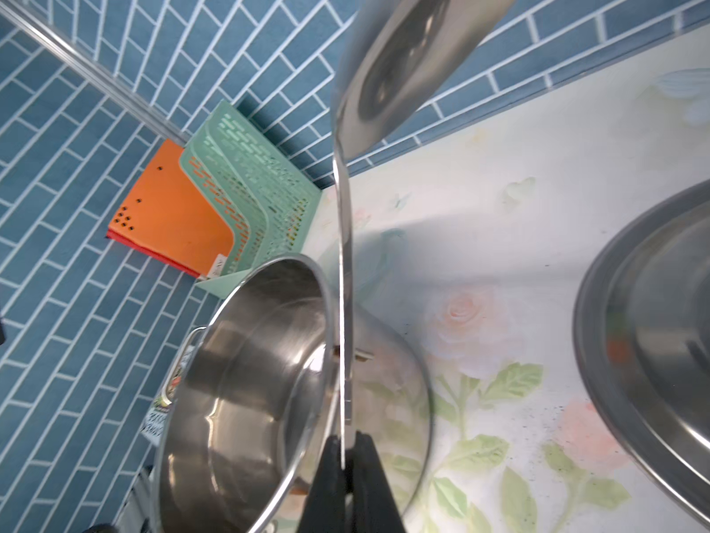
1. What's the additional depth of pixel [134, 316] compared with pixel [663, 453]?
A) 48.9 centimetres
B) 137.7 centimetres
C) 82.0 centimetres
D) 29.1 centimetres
A
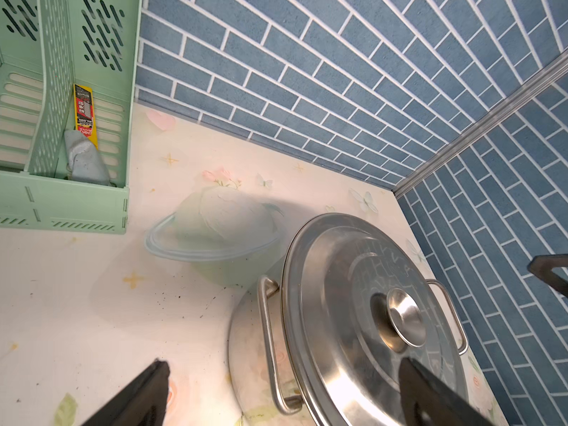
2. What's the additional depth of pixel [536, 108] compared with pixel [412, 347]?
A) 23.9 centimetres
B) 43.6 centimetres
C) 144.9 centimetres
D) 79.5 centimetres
B
